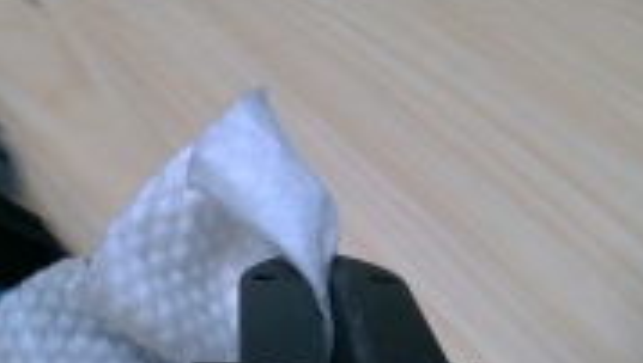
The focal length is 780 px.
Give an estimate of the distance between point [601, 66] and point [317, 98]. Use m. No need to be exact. 0.12m
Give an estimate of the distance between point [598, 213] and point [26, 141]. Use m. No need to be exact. 0.19m
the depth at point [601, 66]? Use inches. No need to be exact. 13in
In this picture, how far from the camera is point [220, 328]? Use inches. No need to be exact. 4in
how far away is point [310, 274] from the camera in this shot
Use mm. 101mm
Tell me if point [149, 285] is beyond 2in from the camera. Yes
